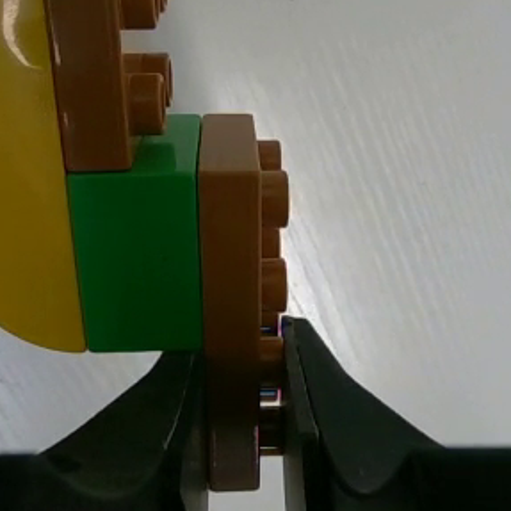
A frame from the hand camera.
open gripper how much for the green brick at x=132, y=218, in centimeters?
About 1.9 cm across.
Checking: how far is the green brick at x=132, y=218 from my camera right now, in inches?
It's about 4.2 in away.
